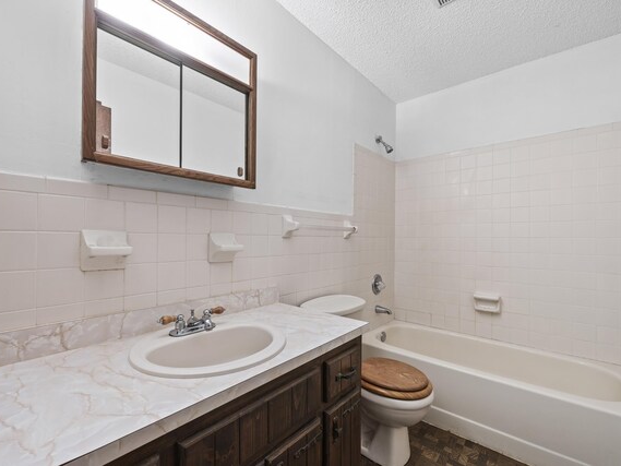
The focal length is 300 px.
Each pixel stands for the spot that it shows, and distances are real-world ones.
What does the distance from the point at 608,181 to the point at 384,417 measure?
1.97 metres

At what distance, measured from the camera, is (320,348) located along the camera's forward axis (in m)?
1.01

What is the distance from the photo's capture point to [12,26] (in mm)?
811

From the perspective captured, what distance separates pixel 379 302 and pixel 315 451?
160 centimetres

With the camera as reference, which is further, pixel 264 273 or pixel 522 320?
pixel 522 320

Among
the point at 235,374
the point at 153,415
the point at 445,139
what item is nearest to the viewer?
the point at 153,415

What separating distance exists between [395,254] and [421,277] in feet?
0.97

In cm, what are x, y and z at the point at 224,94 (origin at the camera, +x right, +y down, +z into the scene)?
(-39, -61, 133)

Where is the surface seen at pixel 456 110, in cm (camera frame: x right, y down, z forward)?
(118, -99, 250)

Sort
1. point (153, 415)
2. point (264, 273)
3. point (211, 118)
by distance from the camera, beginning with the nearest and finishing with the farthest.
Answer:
point (153, 415), point (211, 118), point (264, 273)

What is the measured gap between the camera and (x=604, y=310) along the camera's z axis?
6.41 ft

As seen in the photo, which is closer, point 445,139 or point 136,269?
point 136,269

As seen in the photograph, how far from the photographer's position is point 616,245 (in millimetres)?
1923

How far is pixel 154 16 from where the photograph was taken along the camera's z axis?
1075 millimetres

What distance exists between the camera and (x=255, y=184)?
147cm

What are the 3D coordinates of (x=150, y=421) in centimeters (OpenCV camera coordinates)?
(-31, 36, 57)

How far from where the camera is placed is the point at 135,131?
1.04 meters

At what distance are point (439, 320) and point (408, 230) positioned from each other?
0.78 metres

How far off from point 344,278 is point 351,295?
0.15 m

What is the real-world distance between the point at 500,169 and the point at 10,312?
277 cm

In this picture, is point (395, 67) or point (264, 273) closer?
point (264, 273)

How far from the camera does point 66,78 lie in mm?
901

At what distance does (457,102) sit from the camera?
98.1 inches
